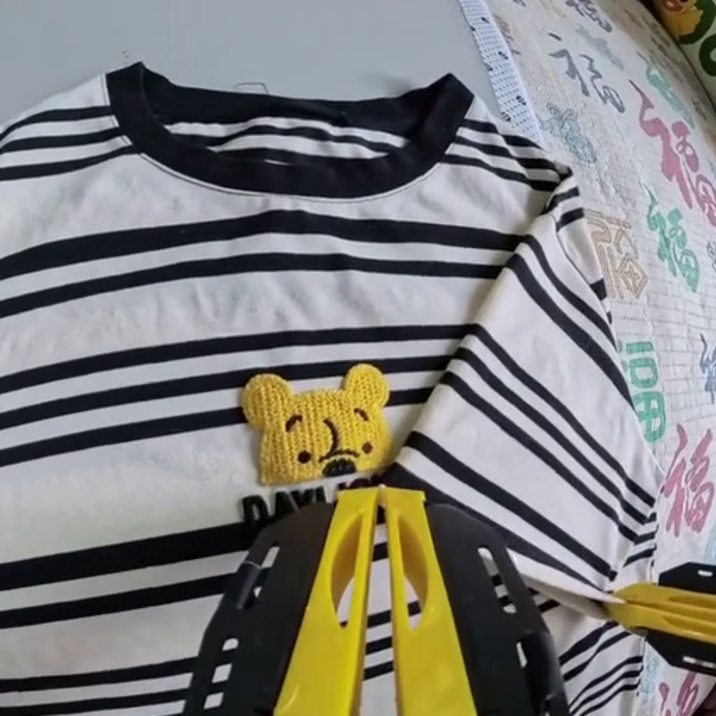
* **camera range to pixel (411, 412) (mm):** 166
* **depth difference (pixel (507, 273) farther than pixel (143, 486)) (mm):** 66
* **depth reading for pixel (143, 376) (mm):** 139
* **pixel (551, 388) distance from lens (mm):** 194
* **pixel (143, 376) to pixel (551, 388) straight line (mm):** 190
